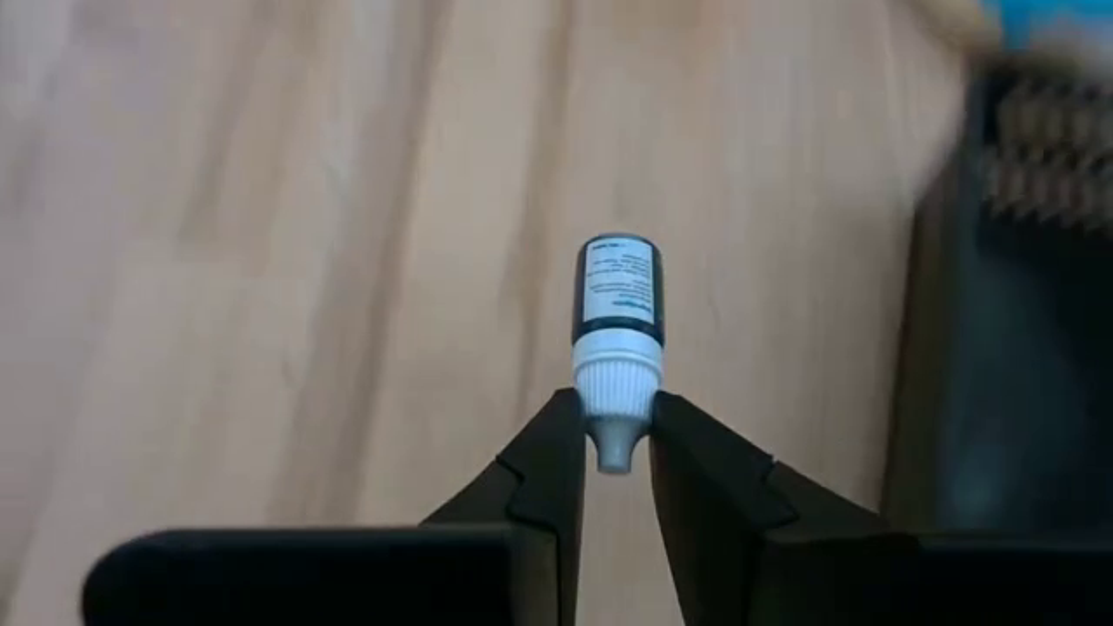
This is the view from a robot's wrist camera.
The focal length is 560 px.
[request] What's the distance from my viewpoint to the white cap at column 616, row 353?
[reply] 4.2 in.
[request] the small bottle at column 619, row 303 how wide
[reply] 0.7 in.
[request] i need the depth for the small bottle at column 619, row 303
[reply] 4.4 in.
